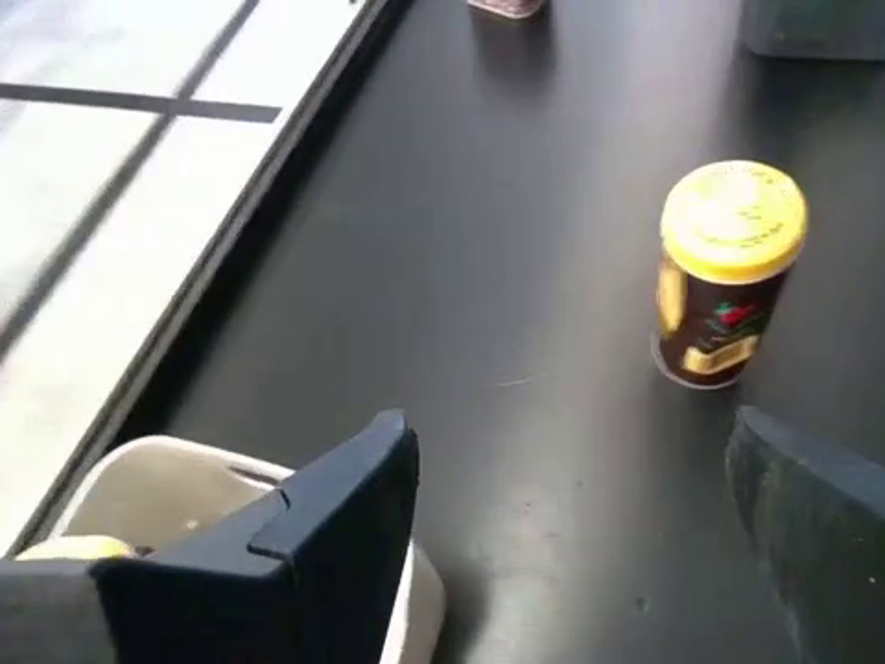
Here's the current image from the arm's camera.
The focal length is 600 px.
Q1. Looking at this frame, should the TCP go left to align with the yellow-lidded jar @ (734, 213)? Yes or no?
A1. no

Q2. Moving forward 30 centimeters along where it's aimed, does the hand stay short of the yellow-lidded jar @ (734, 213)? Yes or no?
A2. no

